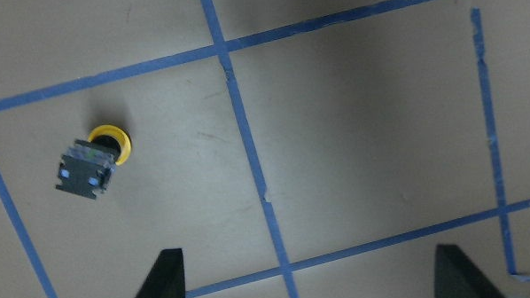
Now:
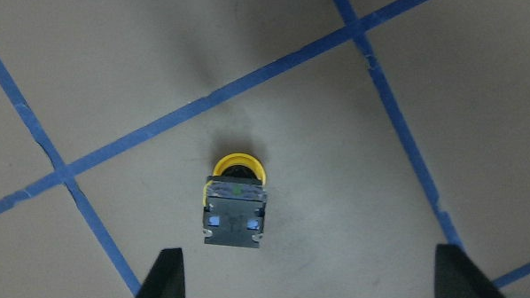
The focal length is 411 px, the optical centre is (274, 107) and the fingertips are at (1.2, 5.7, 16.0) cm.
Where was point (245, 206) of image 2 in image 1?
[90, 168]
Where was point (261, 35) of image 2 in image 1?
[145, 38]
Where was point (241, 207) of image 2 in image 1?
[87, 167]
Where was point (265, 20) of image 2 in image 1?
[150, 27]
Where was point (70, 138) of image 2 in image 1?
out of view
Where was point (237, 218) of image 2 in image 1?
[82, 175]
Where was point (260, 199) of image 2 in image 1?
[103, 165]
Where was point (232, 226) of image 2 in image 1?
[78, 180]
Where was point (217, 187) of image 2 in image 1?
[76, 149]
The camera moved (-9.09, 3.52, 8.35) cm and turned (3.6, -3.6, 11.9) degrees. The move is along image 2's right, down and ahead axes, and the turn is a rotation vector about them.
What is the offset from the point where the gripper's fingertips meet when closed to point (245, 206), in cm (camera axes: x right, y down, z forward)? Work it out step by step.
In image 1: (90, 168)
Lens distortion: small
With the camera's turn undone = (90, 168) rotated by (-3.6, 3.6, -11.9) degrees = (137, 226)
Disparity in x = 137 - 245 = -108 px
Pixels from centre = 137 - 274 = -137 px
Depth = (focal length * move right - pixels from centre * move ahead) / disparity = (411 * (-9.09) - (-137) * 8.35) / (-108) = (-3735.99 - (-1143.95)) / (-108) = -2592.04 / (-108) = 24.0 cm
Right of the camera = (x - centre x) * depth / focal length = (245 - 274) * 24.0 / 411 = -1.7 cm
Down from the camera = (y - centre y) * depth / focal length = (206 - 107) * 24.0 / 411 = 5.8 cm
Offset = (right, down, depth) - fingertips = (-1.7, 5.8, 24.0) - (1.2, 5.7, 16.0) = (-2.9, 0.1, 8.0) cm
Between the fingers? no
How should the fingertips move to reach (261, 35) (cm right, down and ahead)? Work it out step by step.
In image 1: (145, 38)
Lens distortion: small
With the camera's turn undone = (145, 38) rotated by (-3.6, 3.6, -11.9) degrees = (165, 90)
Disparity in x = 165 - 261 = -96 px
Pixels from centre = 165 - 274 = -109 px
Depth = (focal length * move right - pixels from centre * move ahead) / disparity = (411 * (-9.09) - (-109) * 8.35) / (-96) = (-3735.99 - (-910.15)) / (-96) = -2825.84 / (-96) = 29.4 cm
Right of the camera = (x - centre x) * depth / focal length = (261 - 274) * 29.4 / 411 = -0.9 cm
Down from the camera = (y - centre y) * depth / focal length = (35 - 107) * 29.4 / 411 = -5.2 cm
Offset = (right, down, depth) - fingertips = (-0.9, -5.2, 29.4) - (1.2, 5.7, 16.0) = (-2.1, -10.9, 13.4) cm
Between the fingers? no
